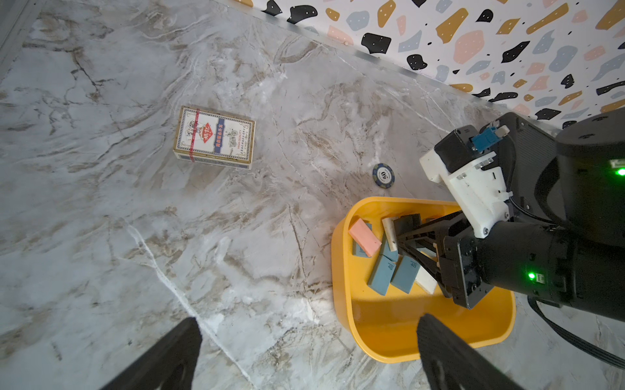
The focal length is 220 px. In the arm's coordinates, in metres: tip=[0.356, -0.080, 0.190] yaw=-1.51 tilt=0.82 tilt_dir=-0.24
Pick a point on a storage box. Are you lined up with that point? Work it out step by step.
Storage box: at (213, 137)
Spot straight below the gripper: (262, 295)
Error right in the picture ~ -0.073 m
Error up in the picture ~ 0.172 m
Picture right, in the arm's axes = (cos(yaw), sin(yaw)) = (cos(-1.51), sin(-1.51)) = (0.061, -0.998)
Picture up, in the arm's axes = (-sin(yaw), cos(yaw)) = (0.998, 0.061)
Move = error right * picture right + error up * picture up = -0.073 * (0.061, -0.998) + 0.172 * (0.998, 0.061) = (0.167, 0.083) m
New position = tip + move = (0.356, -0.080) + (0.167, 0.083) = (0.523, 0.003) m
Length of the move = sqrt(0.167**2 + 0.083**2) = 0.186 m
Lined up (within 0.02 m)? 0.186 >= 0.02, so no
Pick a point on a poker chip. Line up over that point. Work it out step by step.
Poker chip: at (382, 172)
Spot straight below the gripper: (262, 295)
Error right in the picture ~ 0.180 m
Error up in the picture ~ 0.169 m
Picture right, in the arm's axes = (cos(yaw), sin(yaw)) = (cos(-1.51), sin(-1.51)) = (0.061, -0.998)
Picture up, in the arm's axes = (-sin(yaw), cos(yaw)) = (0.998, 0.061)
Move = error right * picture right + error up * picture up = 0.180 * (0.061, -0.998) + 0.169 * (0.998, 0.061) = (0.180, -0.169) m
New position = tip + move = (0.356, -0.080) + (0.180, -0.169) = (0.536, -0.249) m
Length of the move = sqrt(0.180**2 + (-0.169)**2) = 0.247 m
Lined up to begin with (within 0.02 m)? 0.247 >= 0.02, so no
